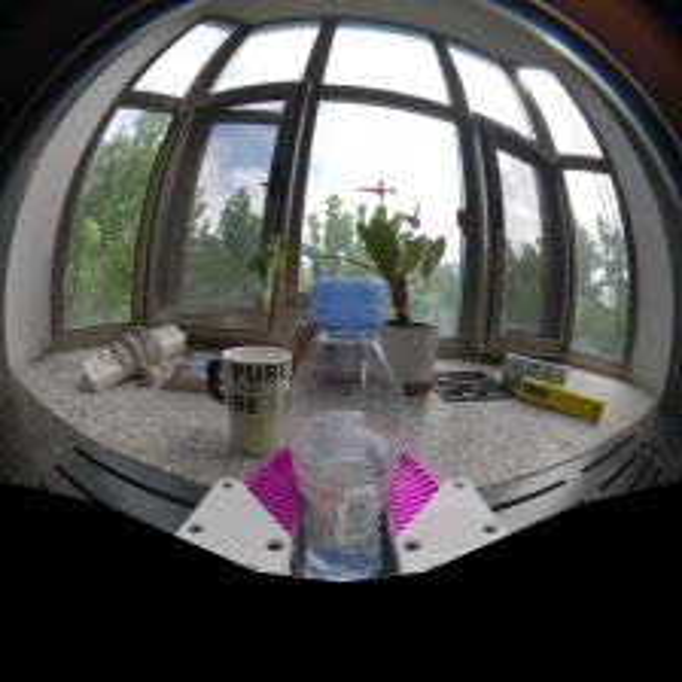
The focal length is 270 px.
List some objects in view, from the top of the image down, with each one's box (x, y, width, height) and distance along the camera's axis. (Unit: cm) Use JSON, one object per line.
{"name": "potted green plant", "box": [253, 183, 198, 213], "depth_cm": 53.2}
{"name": "book", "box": [277, 292, 34, 55], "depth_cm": 61.1}
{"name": "white mug", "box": [207, 347, 85, 107], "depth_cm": 29.2}
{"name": "book", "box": [161, 353, 52, 40], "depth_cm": 51.4}
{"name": "battery pack", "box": [502, 353, 64, 37], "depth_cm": 63.1}
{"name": "black patterned trivet", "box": [432, 371, 86, 31], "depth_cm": 64.3}

